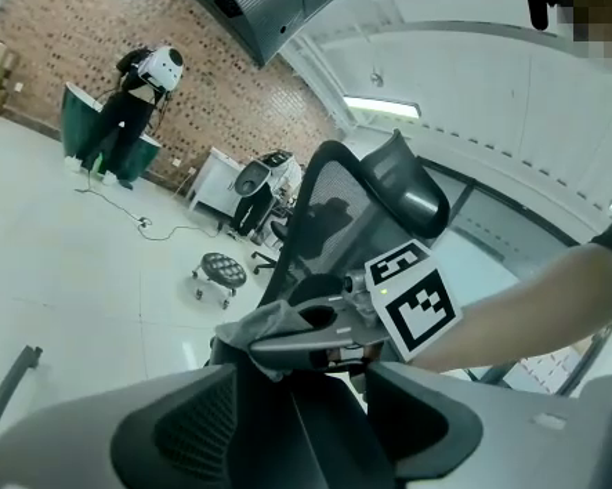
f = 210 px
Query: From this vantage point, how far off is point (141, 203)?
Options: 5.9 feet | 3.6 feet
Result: 5.9 feet
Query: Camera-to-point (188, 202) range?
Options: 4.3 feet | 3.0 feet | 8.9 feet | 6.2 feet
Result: 8.9 feet
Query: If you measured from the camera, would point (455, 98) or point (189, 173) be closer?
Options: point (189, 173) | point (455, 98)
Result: point (455, 98)
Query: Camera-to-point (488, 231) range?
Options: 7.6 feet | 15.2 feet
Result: 7.6 feet
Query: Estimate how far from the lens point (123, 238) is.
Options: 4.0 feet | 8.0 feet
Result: 4.0 feet
